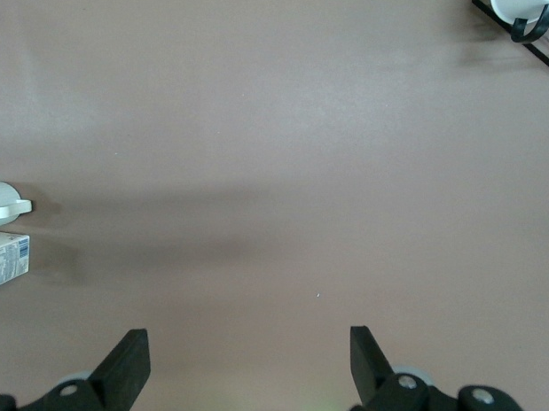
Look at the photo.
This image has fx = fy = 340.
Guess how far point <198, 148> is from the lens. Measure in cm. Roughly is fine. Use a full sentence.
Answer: Along the camera's viewing axis, point <198, 148> is 58 centimetres out.
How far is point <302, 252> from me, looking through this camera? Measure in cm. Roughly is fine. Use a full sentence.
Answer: The distance from the camera to point <302, 252> comes out to 62 centimetres.
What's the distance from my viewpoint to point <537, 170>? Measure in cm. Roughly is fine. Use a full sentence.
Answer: From where the picture was taken, point <537, 170> is about 58 centimetres away.
